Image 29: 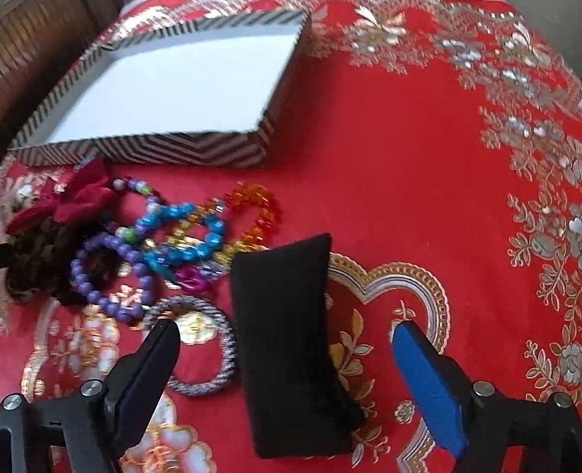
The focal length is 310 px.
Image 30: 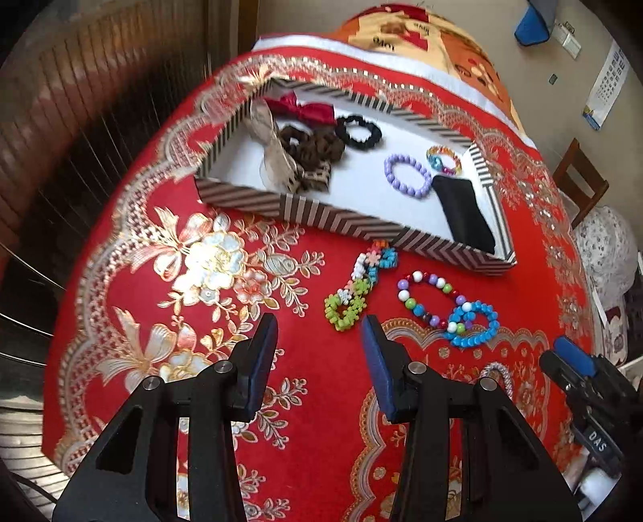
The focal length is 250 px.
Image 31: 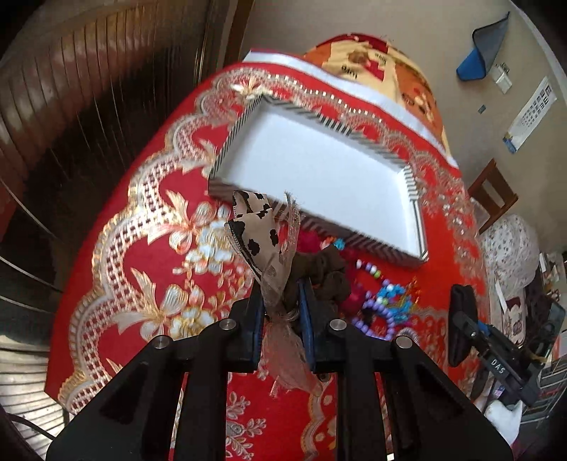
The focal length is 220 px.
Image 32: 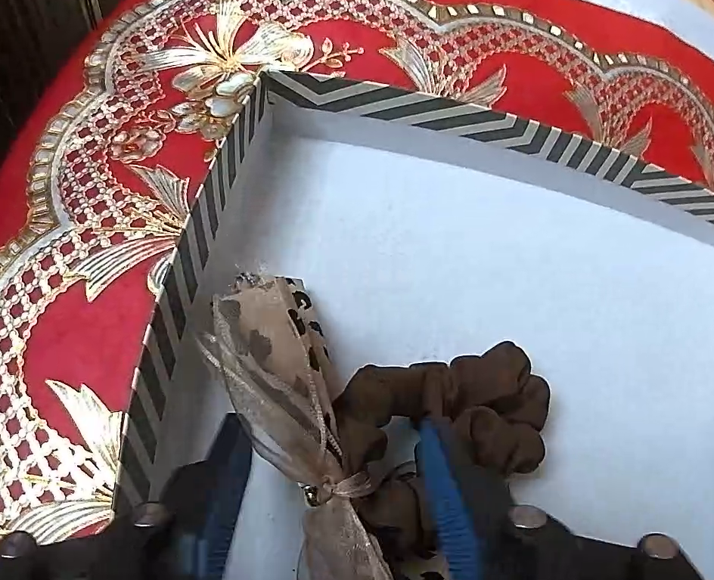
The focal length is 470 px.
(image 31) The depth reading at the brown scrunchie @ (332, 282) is 0.134 m.
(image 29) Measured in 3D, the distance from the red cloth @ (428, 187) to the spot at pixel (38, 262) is 0.289 m.
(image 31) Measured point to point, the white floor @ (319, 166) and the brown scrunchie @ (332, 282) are 0.247 m apart.
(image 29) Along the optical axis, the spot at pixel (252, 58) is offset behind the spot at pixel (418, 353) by 0.208 m.
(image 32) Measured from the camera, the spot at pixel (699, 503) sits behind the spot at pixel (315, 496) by 0.037 m.
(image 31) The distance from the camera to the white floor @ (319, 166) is 0.337 m.
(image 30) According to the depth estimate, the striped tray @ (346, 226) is 0.205 m from the camera.
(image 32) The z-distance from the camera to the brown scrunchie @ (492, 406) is 0.139 m.
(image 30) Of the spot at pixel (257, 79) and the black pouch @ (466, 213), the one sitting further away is the spot at pixel (257, 79).
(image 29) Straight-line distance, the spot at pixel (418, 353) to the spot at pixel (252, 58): 0.321 m.
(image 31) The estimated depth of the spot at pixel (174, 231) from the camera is 0.224 m.
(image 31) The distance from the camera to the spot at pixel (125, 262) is 0.191 m.
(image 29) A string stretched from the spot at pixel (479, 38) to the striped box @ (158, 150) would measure 0.417 m.
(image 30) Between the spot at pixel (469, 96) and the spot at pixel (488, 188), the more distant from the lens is the spot at pixel (469, 96).
